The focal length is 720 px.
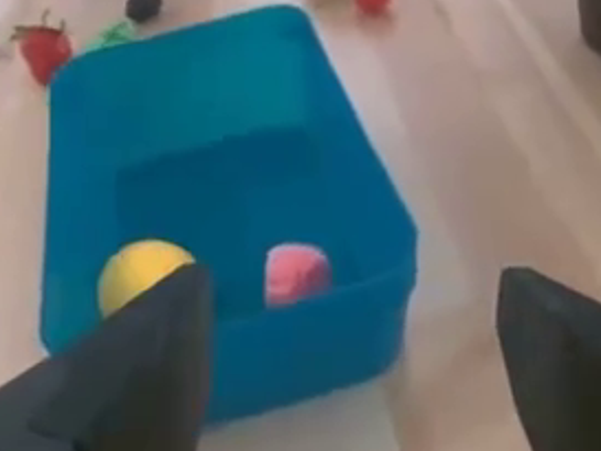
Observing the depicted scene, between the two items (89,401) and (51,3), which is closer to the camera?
(89,401)

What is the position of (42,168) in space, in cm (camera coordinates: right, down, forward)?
(-14.5, -3.2, 40.2)

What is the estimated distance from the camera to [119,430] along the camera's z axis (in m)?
0.063

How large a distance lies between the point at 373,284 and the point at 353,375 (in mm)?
54

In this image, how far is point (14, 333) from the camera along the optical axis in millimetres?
321

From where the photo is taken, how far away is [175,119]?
38.0cm

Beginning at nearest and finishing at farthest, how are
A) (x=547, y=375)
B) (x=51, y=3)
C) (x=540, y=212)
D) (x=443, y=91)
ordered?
1. (x=547, y=375)
2. (x=540, y=212)
3. (x=443, y=91)
4. (x=51, y=3)

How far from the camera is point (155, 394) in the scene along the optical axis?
2.86 inches

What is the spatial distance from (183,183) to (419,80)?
0.146 metres

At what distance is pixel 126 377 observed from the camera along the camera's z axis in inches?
2.70

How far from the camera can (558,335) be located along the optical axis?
0.090m

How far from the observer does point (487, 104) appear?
0.384 metres

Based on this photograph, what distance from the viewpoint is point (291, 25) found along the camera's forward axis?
35.8cm

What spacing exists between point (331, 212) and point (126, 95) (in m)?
0.123

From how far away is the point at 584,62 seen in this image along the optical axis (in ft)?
1.306

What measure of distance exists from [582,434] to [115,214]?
306mm

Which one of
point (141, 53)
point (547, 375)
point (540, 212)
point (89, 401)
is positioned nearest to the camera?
point (89, 401)

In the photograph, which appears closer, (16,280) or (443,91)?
(16,280)

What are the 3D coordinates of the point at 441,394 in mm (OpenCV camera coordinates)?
(52, 63, 270)

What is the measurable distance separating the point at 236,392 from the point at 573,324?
18.6 cm

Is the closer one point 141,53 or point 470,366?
point 470,366

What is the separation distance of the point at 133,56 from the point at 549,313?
0.993ft

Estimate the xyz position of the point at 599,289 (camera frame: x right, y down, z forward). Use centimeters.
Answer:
(12.1, 2.6, 29.4)
